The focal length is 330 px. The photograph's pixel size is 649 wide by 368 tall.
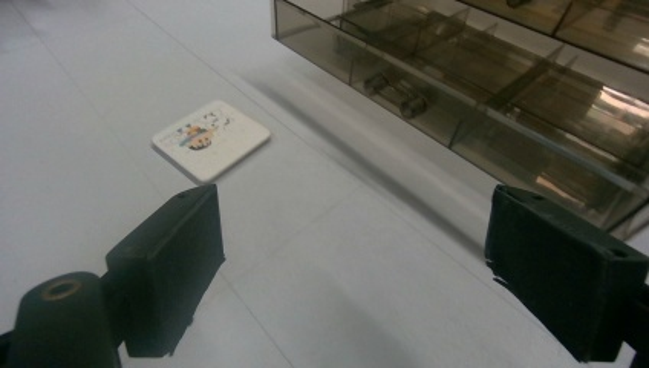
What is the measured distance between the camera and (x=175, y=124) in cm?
22.5

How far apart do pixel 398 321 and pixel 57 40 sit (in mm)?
364

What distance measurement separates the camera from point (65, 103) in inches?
9.46

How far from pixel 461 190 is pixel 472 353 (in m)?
0.092

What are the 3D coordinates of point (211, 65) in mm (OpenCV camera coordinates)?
(-94, -99, 278)

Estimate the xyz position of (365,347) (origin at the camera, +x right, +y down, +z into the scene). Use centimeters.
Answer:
(1.8, 7.1, 14.5)

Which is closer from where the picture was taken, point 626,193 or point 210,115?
point 626,193

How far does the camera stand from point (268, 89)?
25.9cm

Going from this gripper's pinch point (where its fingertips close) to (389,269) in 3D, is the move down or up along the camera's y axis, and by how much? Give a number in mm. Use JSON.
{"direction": "down", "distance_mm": 37}

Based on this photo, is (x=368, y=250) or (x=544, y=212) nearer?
(x=544, y=212)

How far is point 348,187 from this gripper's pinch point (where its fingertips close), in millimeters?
88

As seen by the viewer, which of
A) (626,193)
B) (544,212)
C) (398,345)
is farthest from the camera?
(398,345)

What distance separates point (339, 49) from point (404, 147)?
0.251ft

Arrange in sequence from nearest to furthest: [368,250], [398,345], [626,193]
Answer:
[626,193], [398,345], [368,250]

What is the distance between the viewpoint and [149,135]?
222 millimetres

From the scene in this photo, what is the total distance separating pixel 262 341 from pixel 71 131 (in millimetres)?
193

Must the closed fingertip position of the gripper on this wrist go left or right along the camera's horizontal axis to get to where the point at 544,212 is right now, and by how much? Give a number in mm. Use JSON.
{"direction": "right", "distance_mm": 43}

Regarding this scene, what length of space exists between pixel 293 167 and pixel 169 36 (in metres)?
0.205

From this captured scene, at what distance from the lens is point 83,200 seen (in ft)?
0.613

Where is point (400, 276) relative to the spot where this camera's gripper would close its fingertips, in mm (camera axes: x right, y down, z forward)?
(29, 40, 53)

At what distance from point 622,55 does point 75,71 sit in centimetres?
36.6

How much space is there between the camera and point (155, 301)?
0.064 metres

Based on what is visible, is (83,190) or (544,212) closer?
(544,212)

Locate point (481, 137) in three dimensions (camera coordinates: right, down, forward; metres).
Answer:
(0.073, -0.022, 0.154)

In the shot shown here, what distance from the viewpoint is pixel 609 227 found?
130 millimetres

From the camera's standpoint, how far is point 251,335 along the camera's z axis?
146 millimetres

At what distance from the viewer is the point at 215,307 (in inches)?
6.02
